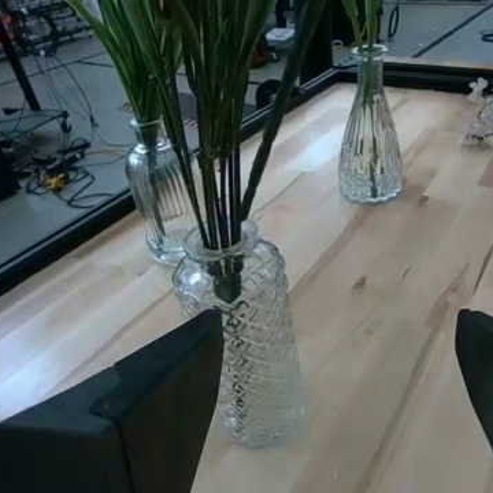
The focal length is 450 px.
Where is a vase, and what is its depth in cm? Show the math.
Location: (371, 165)
Edges: (370, 48), (370, 201)
Apparent span = 201 - 48 = 153 px
Real span ~ 14.6 cm
Distance = focal length * real span / apparent span = 450 * 14.6 / 153 = 42.9 cm
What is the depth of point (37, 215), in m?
2.250
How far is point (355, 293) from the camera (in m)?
0.359
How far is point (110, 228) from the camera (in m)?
0.470
